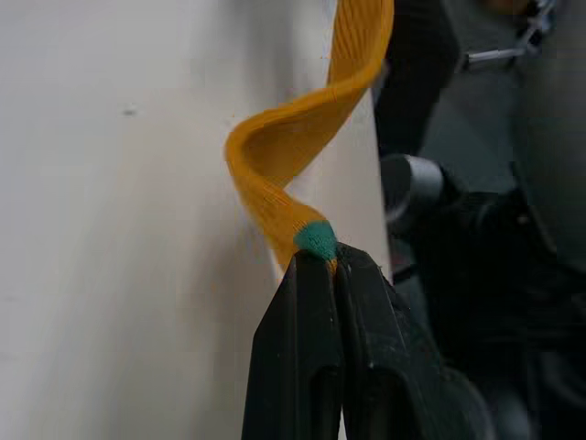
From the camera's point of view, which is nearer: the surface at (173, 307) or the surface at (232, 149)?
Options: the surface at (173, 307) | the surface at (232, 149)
the surface at (232, 149)
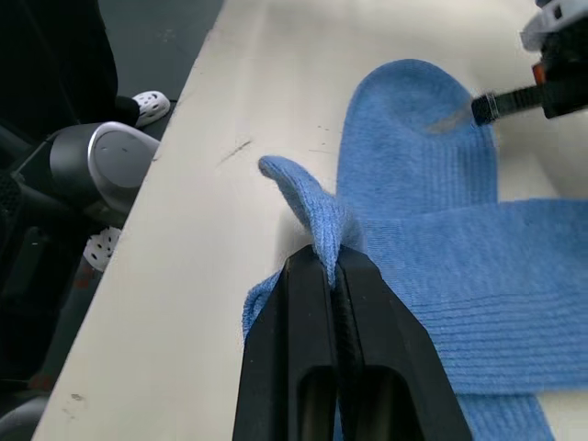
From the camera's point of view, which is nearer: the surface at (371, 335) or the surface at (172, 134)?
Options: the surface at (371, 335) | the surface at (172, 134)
the surface at (371, 335)
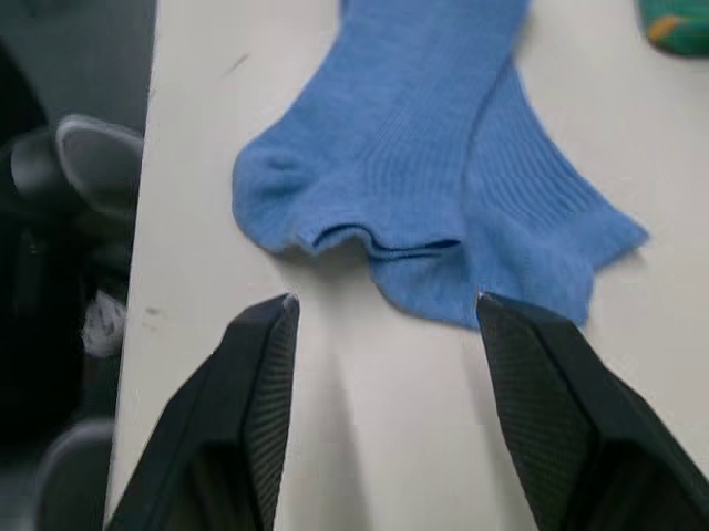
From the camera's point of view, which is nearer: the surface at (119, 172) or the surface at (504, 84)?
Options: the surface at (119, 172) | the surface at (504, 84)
the surface at (504, 84)
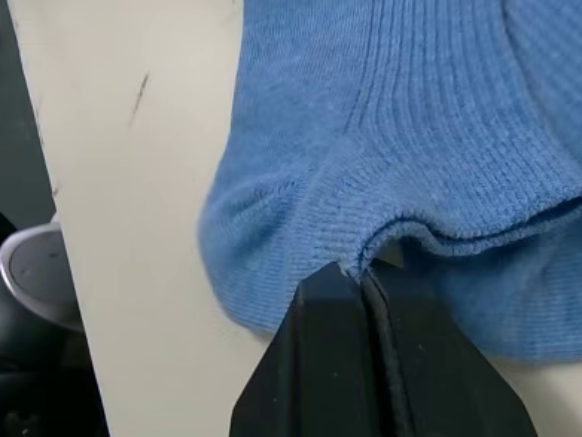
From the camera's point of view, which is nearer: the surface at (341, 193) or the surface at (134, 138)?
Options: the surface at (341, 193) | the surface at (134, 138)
the surface at (341, 193)
